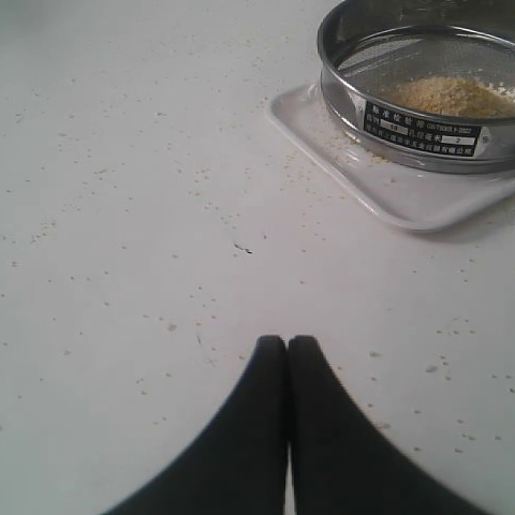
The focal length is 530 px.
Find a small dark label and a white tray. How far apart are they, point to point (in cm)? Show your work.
Small dark label: pixel (407, 131), depth ≈ 34.2 cm
White tray: pixel (412, 199), depth ≈ 34.5 cm
Difference in the image plane ≈ 4.4 cm
Depth difference = 34.5 − 34.2 = 0.3 cm
Straight-line distance = √(difference in the image plane² + depth difference²) = √(4.4² + 0.3²) = 4.4 cm
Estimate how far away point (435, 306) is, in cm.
28.2
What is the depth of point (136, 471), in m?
0.221
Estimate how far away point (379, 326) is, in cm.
27.3
